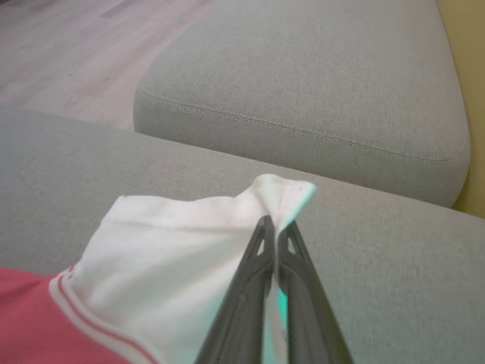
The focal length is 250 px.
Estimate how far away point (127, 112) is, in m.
0.914
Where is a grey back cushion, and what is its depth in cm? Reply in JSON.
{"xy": [304, 85], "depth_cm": 38.1}
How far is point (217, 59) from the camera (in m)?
0.421
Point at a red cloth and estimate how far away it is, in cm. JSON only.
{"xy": [23, 335], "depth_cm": 15.1}
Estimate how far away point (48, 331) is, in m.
0.158
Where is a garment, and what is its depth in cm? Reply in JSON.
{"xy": [125, 309], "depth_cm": 16.5}
